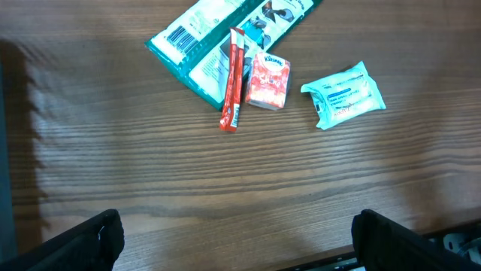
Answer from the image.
tool-frame move to the green packet located at 189,46 (metres; use signs: + is right and down and forward)	-0.073, -0.034, 0.295
